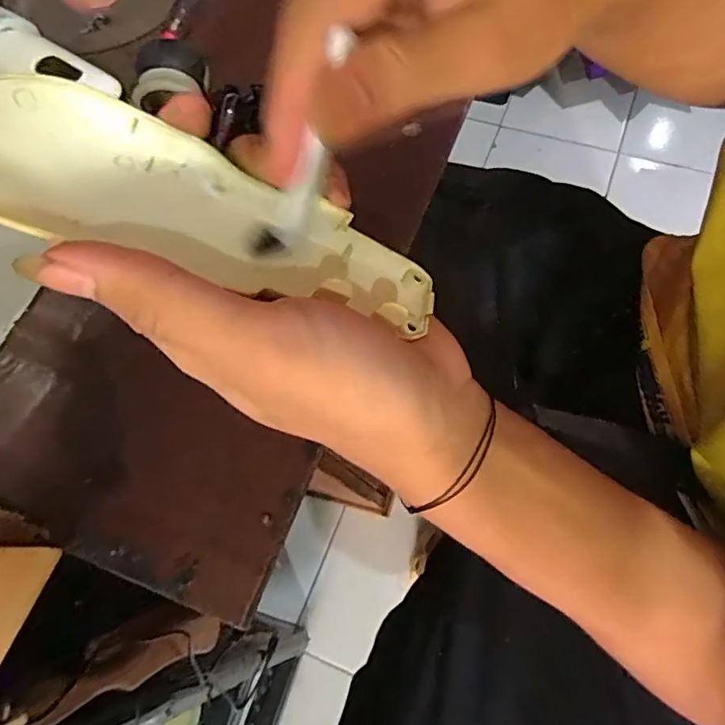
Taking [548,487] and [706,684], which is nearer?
[548,487]

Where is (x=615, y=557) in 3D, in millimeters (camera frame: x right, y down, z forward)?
(94, 70, 194)

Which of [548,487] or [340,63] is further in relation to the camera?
[548,487]

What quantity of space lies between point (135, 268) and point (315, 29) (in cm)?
7.5

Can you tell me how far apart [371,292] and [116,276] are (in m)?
0.081

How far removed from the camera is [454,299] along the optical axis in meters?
0.481

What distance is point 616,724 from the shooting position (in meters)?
0.308

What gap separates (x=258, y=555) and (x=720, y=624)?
18.8 centimetres

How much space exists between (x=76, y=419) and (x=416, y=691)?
32.9 cm

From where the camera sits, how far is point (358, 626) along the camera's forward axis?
94.7 cm

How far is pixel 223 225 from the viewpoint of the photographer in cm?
17.7

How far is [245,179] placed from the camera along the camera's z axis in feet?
0.580

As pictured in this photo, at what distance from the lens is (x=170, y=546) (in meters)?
0.255

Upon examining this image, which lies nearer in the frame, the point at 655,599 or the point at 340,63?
the point at 340,63

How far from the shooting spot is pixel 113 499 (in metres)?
0.269

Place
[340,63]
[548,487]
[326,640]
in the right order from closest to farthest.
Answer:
[340,63], [548,487], [326,640]

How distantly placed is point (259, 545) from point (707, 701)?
0.193 metres

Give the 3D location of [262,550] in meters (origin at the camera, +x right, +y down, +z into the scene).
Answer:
(-0.039, 0.078, 0.249)

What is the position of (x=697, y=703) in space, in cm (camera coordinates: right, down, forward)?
(13.8, 13.7, 21.7)

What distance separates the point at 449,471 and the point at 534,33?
132 mm

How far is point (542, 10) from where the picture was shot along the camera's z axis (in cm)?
13.8

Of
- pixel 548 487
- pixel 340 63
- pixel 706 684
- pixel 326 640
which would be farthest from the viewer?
pixel 326 640

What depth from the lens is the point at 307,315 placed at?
5.58 inches
